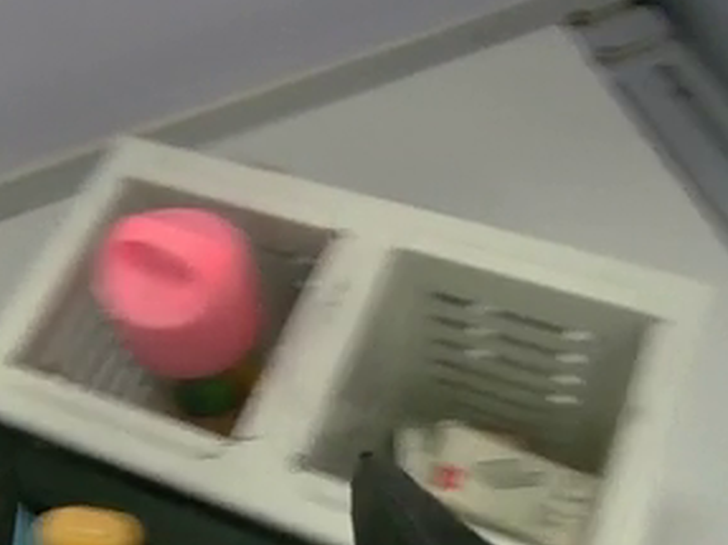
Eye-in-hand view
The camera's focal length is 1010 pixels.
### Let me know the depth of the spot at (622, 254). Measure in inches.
In camera coordinates, the spot at (622, 254) has a depth of 17.7 inches.

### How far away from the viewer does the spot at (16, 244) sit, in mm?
In this image, the depth of the spot at (16, 244) is roughly 471 millimeters.

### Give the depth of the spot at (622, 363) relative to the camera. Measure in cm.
The spot at (622, 363) appears at a camera distance of 29.1 centimeters.

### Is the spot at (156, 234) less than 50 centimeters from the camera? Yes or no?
yes

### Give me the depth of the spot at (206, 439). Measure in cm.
The spot at (206, 439) lies at roughly 25.8 centimeters from the camera.

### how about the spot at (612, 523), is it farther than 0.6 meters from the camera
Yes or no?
no

